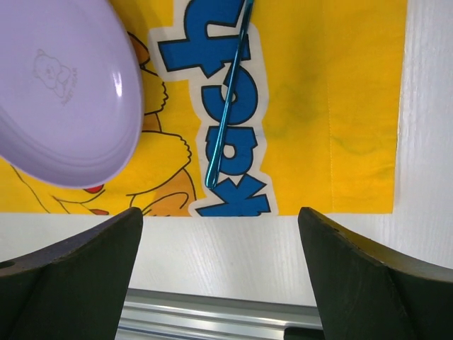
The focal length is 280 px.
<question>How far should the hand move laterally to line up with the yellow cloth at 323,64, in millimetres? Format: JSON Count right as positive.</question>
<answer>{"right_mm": 68}</answer>
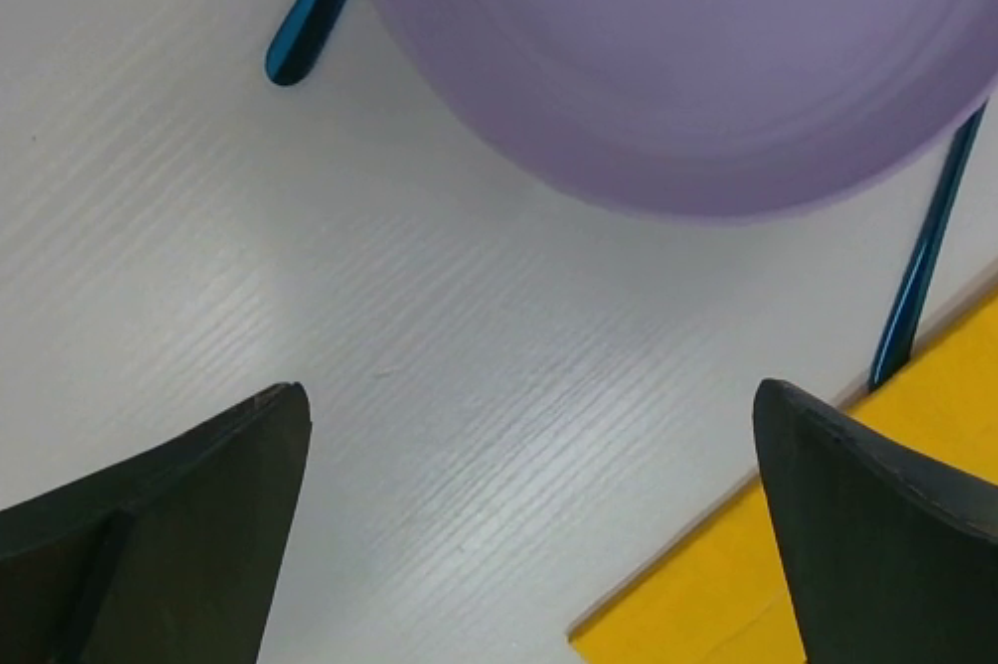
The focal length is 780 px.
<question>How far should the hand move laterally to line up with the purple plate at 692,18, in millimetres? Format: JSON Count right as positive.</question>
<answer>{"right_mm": 45}</answer>
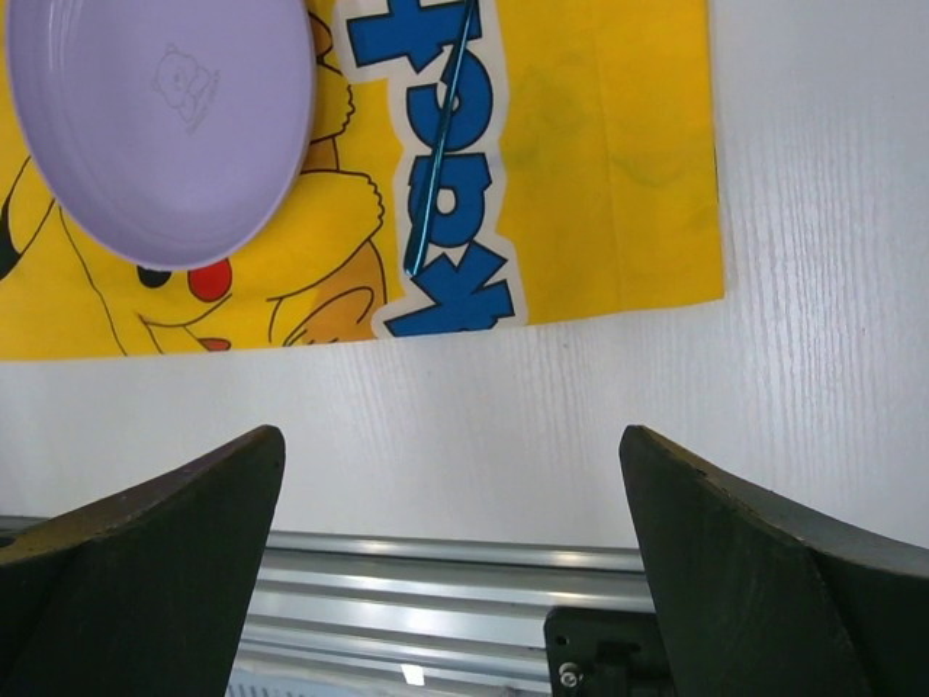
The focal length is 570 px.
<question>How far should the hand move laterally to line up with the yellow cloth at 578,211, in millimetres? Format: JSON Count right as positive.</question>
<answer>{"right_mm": 58}</answer>
